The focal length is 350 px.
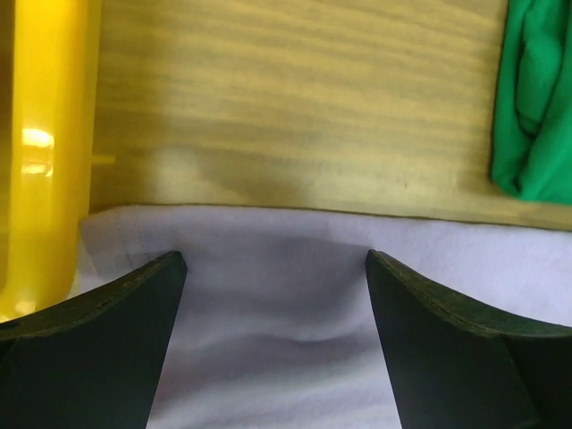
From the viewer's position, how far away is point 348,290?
0.528 ft

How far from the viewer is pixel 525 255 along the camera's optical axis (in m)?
0.178

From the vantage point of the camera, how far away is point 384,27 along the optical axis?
15.1 centimetres

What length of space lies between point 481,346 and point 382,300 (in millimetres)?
65

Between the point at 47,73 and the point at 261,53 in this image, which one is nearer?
the point at 47,73

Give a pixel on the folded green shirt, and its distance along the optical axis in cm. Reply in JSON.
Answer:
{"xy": [536, 98], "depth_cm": 15.0}

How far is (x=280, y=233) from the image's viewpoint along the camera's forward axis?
153mm

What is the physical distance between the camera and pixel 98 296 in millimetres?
94

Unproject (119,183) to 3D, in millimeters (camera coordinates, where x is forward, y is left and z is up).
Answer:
(142, 69, 15)

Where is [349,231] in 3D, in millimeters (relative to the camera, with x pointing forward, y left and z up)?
(159, -28, -6)

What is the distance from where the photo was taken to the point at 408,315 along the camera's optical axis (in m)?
0.101

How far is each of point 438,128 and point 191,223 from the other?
0.394ft

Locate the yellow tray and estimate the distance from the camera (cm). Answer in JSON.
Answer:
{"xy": [40, 134], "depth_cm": 8.2}

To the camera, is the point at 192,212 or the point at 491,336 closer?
the point at 491,336

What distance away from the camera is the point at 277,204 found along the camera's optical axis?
0.155 meters

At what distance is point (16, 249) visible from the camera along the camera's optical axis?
0.084 metres

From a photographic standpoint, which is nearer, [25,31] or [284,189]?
[25,31]

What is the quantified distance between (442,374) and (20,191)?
108mm

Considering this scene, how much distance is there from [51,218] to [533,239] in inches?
8.12
